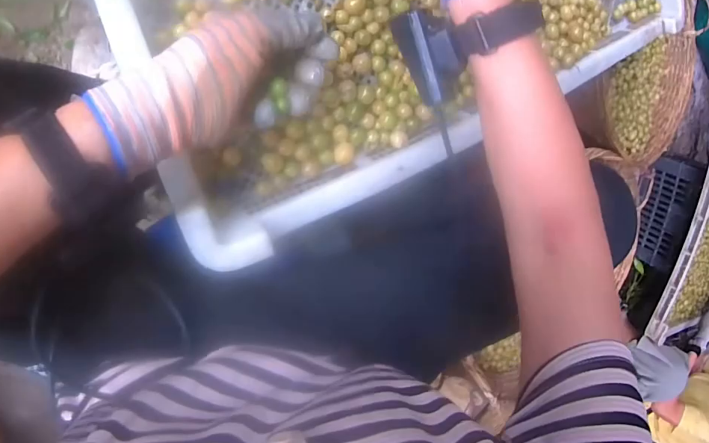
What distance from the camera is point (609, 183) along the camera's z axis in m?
0.421

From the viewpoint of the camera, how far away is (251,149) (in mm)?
359

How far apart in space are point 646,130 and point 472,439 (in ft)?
3.164

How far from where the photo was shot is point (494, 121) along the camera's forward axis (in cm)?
30.9

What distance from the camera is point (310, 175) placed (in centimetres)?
39.1

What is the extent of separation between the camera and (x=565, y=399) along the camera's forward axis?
0.245 metres

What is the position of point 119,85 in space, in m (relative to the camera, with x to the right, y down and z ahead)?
(-0.118, -0.068, 0.205)

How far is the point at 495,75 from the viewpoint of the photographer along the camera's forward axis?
291mm

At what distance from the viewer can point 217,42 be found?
224 millimetres

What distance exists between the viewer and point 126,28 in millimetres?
262

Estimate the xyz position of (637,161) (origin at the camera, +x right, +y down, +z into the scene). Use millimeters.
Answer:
(632, -89, 867)

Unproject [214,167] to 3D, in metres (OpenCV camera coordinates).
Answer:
(-0.110, -0.042, 0.351)

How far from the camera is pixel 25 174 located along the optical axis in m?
0.174
